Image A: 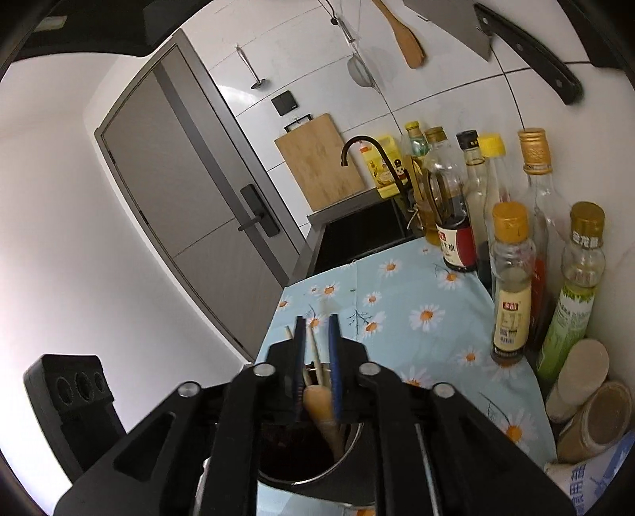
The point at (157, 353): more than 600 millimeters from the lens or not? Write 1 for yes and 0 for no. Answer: 1
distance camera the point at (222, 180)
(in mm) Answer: About 1091 millimeters.
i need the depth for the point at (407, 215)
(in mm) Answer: About 722 millimeters.
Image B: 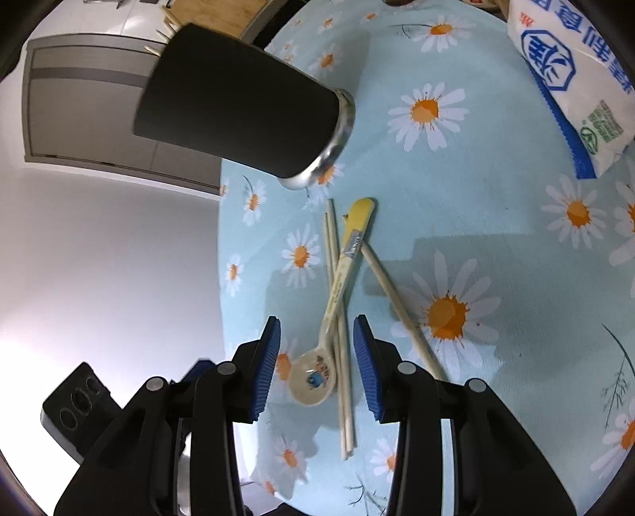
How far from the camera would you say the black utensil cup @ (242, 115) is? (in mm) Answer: About 145 millimeters.
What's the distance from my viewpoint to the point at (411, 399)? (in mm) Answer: About 63 millimeters.
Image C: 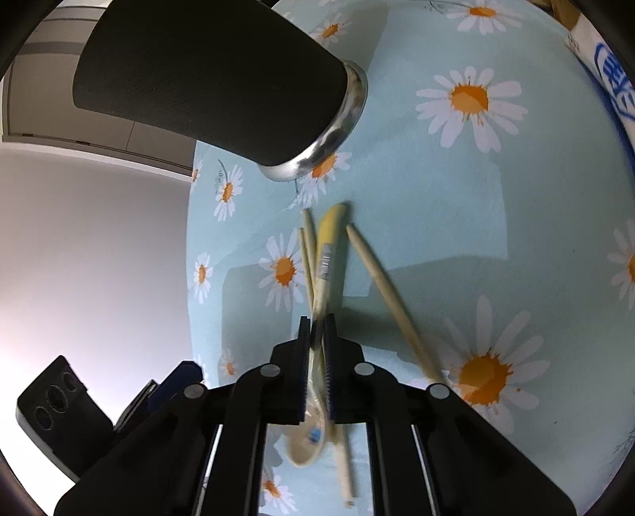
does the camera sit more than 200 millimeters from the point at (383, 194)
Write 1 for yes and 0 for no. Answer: 0
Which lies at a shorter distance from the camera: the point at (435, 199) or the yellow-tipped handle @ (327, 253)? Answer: The point at (435, 199).
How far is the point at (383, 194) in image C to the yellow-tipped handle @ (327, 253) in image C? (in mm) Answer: About 43 millimeters.
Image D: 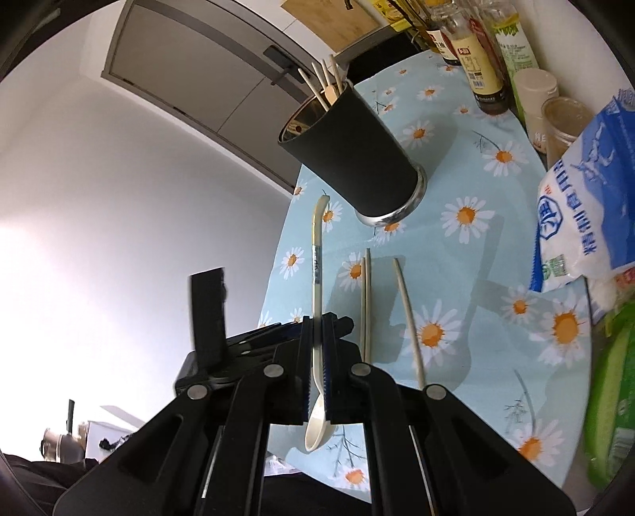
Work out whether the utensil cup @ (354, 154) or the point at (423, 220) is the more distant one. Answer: The point at (423, 220).
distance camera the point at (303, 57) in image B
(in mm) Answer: About 275 millimeters.
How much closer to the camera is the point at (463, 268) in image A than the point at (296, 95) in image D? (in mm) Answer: 724 millimeters.
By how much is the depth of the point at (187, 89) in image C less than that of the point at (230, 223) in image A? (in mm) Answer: 1121 millimeters.
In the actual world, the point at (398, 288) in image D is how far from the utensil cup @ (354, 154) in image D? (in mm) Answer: About 152 millimeters.
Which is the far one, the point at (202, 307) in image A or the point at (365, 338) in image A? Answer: The point at (202, 307) in image A.
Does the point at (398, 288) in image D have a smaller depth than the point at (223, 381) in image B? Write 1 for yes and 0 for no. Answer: 0
